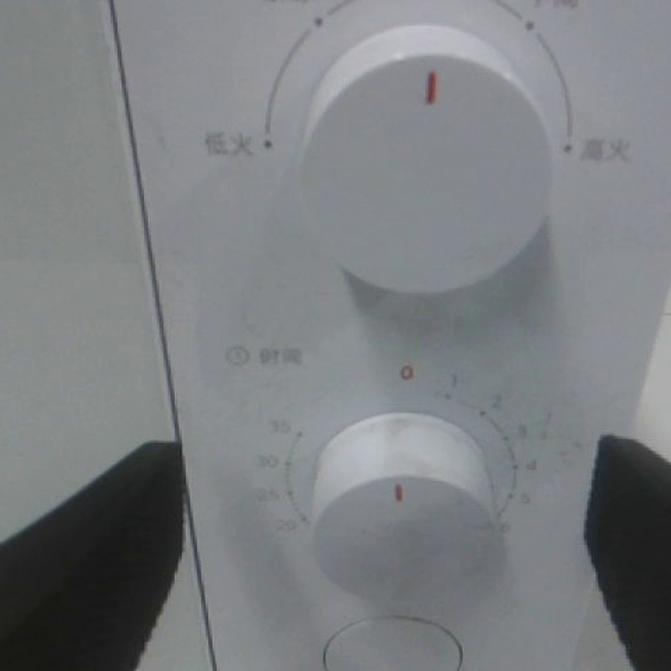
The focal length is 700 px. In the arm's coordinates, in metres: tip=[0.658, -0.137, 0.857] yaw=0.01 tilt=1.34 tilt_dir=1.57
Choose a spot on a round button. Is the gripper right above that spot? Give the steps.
Round button: pixel (390, 650)
Going straight down, the gripper lands at: (382, 565)
Gap right in the image ~ 0.005 m
Gap up in the image ~ 0.017 m, after correcting for the viewing angle (in raw pixels, the point is below the landing spot)
Image right, in the arm's axes = (cos(yaw), sin(yaw)) = (cos(0.01), sin(0.01)) = (1.000, 0.010)
Image up, in the arm's axes = (-sin(yaw), cos(yaw)) = (-0.010, 1.000)
Move = gap right * image right + gap up * image up = 0.005 * (1.000, 0.010) + 0.017 * (-0.010, 1.000) = (0.005, 0.017) m
Target = tip + move = (0.658, -0.137) + (0.005, 0.017) = (0.663, -0.120) m
Length of the move = sqrt(0.005**2 + 0.017**2) = 0.018 m
Lined up (within 0.02 m)? 0.018 < 0.02, so yes
